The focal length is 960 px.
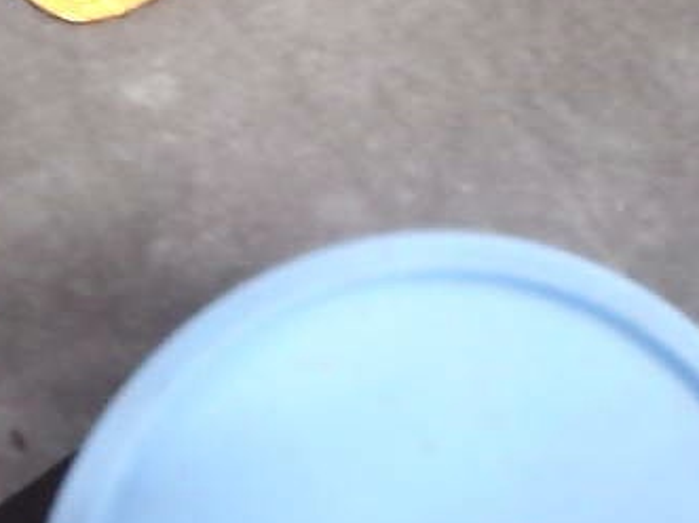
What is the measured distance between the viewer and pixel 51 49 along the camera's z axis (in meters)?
0.19

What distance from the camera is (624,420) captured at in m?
0.08

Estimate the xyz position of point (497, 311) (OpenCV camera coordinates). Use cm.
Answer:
(1.2, 0.4, 7.8)

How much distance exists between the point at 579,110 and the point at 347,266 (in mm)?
132

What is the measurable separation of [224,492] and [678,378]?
3.7cm

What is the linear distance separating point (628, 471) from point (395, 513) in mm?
19

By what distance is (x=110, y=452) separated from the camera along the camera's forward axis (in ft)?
0.24

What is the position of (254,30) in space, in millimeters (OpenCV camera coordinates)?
(-19, -47, 193)

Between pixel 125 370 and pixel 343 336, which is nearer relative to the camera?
pixel 343 336

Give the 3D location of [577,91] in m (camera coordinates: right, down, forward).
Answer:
(0.047, -0.035, 0.197)

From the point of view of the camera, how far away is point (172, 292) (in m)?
0.18

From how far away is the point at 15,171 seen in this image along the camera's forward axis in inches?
7.12

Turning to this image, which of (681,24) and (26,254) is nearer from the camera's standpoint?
(26,254)

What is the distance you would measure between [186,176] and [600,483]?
125 millimetres

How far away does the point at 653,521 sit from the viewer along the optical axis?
7.5cm

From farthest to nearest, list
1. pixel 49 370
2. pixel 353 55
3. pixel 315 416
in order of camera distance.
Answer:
pixel 353 55, pixel 49 370, pixel 315 416

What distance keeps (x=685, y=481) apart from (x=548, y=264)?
0.02 m

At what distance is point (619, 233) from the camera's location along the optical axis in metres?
0.19

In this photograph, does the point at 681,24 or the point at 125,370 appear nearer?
the point at 125,370

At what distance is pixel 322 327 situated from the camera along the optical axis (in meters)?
0.08

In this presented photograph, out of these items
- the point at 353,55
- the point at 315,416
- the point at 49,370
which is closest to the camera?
the point at 315,416

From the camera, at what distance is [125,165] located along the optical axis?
183 millimetres
